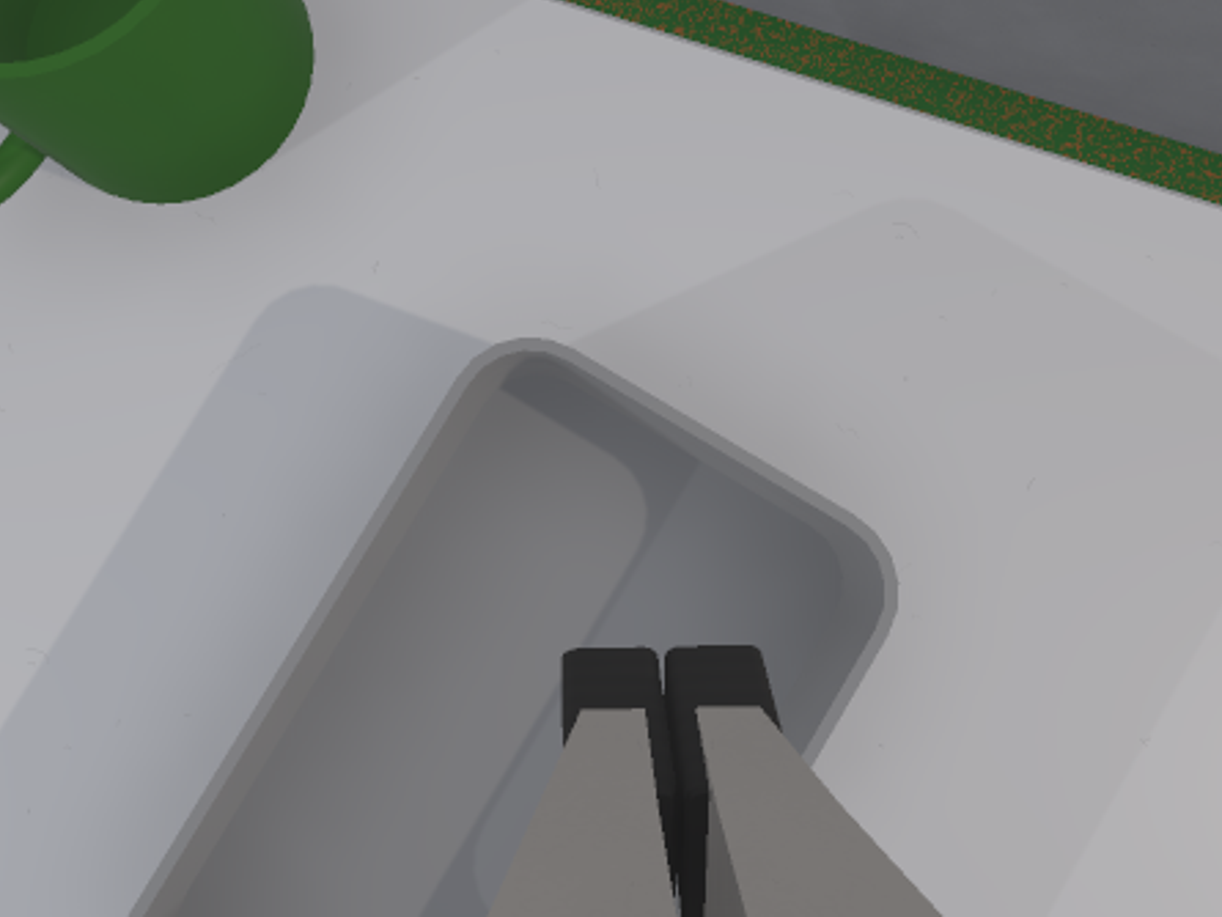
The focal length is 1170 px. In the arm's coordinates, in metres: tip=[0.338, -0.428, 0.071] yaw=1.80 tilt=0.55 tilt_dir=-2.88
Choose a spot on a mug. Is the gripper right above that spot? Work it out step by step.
Mug: pixel (89, 105)
Where the gripper would land: (619, 609)
Gap right in the picture ≈ -0.108 m
Gap up in the picture ≈ 0.109 m
Picture right, in the arm's axes = (cos(yaw), sin(yaw)) = (cos(1.80), sin(1.80)) = (-0.227, 0.974)
Picture up, in the arm's axes = (-sin(yaw), cos(yaw)) = (-0.974, -0.227)
Move = gap right × picture right + gap up × picture up = -0.108 × (-0.227, 0.974) + 0.109 × (-0.974, -0.227) = (-0.082, -0.130) m
Target = tip + move = (0.338, -0.428) + (-0.082, -0.130) = (0.256, -0.558) m
Length of the move = √((-0.082)² + (-0.130)²) = 0.154 m
Lined up (within 0.02 m)? 0.154 ≥ 0.02, so no
